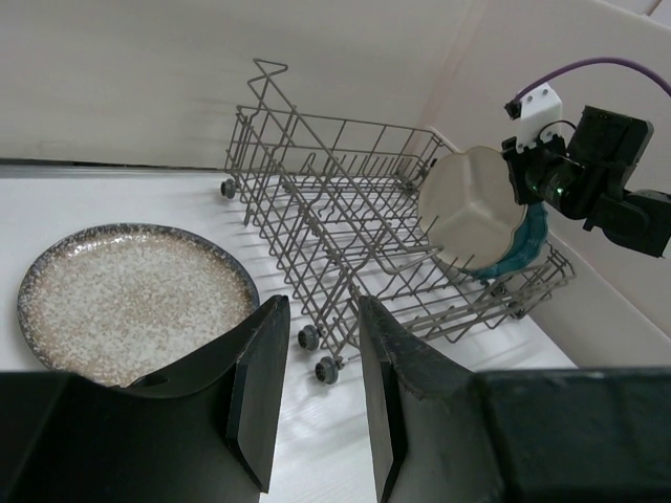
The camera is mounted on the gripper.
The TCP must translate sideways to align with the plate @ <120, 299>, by 27 centimetres to the left.
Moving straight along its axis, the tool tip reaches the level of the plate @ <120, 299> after 20 centimetres.
